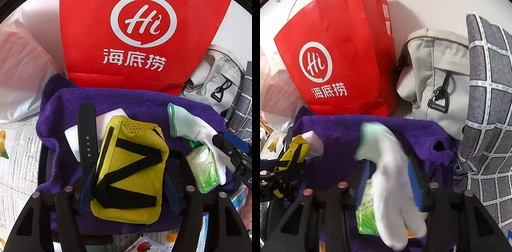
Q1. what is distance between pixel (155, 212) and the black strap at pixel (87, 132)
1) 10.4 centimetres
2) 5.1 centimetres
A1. 1

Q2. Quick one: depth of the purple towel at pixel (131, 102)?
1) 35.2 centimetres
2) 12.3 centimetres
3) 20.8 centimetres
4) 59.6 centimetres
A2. 3

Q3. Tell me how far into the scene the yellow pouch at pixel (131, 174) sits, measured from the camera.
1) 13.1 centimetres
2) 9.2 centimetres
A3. 2

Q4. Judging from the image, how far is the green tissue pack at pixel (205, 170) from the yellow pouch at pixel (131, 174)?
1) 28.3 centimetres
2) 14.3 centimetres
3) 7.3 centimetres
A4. 2

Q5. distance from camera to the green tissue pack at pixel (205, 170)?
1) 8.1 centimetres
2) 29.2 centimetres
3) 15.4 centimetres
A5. 3

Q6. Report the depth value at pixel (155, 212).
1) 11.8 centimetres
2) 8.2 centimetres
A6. 2

